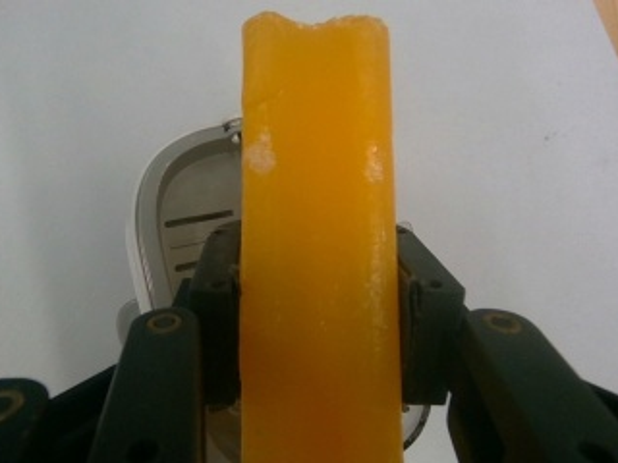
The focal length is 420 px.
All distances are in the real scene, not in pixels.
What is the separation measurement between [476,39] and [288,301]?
20.3 centimetres

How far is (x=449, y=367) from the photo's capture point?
78 mm

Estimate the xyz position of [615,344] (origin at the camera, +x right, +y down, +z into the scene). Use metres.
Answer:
(0.140, 0.052, 0.205)

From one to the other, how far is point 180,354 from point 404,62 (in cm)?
19.6

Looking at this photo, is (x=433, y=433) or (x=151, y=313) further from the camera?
(x=433, y=433)

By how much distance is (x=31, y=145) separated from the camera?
18.4 centimetres

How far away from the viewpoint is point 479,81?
21.9 cm

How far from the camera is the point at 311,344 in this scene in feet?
0.253

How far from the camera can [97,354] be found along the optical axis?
17.3 cm

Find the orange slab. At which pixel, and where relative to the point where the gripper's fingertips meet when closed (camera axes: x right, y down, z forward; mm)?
[317,240], offset (3, -5, -34)

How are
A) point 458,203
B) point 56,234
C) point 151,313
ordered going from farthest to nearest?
point 458,203 → point 56,234 → point 151,313

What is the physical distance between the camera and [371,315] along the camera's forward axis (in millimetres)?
78

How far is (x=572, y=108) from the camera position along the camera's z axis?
8.75 inches

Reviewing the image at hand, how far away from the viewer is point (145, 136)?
19.2 cm

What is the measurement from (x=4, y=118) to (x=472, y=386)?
21.9cm

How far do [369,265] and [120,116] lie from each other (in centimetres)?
16.4

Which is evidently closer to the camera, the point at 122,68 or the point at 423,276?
the point at 423,276

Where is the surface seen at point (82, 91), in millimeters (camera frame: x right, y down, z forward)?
(-109, -67, 192)
